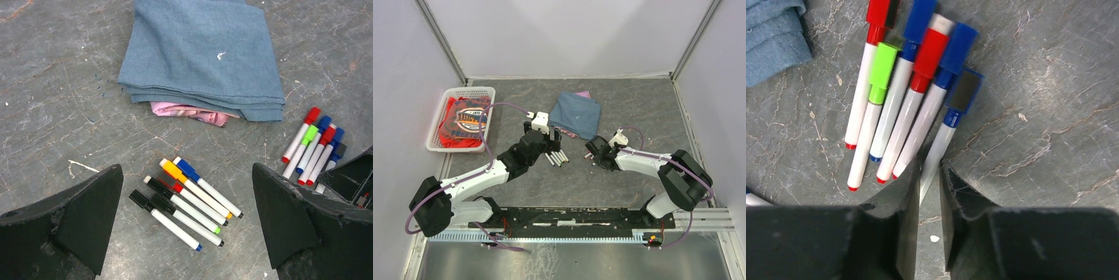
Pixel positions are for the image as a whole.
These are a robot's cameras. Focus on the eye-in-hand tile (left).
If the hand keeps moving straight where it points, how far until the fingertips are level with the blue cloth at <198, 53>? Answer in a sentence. The along-axis distance from the fingertips to the blue cloth at <198, 53> works out to 210mm.
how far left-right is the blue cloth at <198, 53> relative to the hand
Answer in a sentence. Measured left/right from the fingertips, the blue cloth at <198, 53> sits 15mm to the right.
